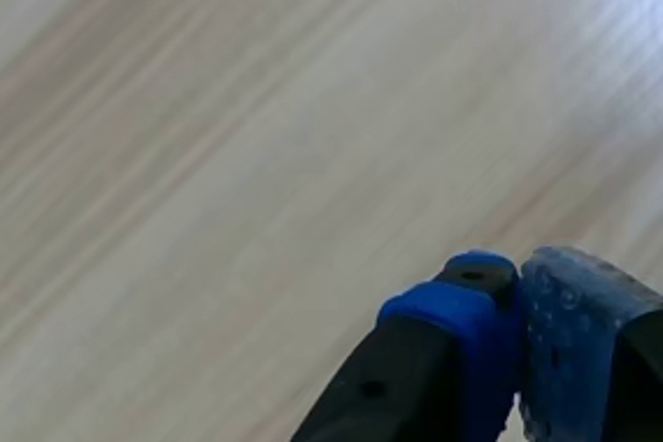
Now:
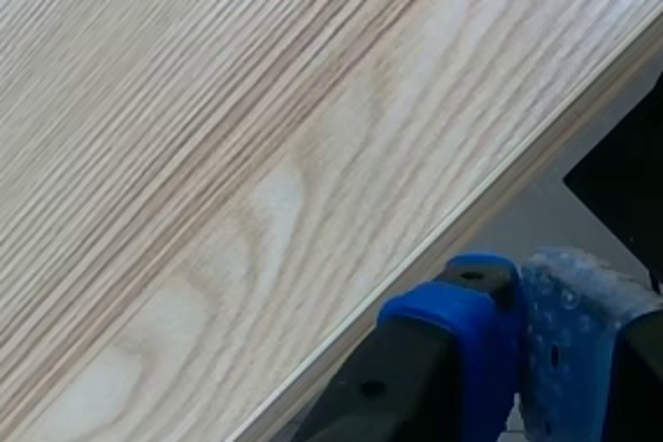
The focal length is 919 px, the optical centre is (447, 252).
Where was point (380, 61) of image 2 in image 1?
hidden
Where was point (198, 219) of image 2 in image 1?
out of view
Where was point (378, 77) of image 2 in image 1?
hidden
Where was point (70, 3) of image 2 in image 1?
[199, 265]
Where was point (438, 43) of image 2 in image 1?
hidden
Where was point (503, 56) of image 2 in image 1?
hidden
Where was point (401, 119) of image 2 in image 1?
hidden
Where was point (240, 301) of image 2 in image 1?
out of view
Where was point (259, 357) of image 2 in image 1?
out of view
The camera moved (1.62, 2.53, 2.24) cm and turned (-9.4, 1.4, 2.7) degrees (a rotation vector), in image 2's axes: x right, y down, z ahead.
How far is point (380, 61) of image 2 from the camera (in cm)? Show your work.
Same point in image 1: hidden, so can't triangulate
Depth ≈ 18.2 cm
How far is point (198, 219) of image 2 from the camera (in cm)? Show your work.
Same point in image 1: out of view, so can't triangulate
Depth ≈ 19.4 cm
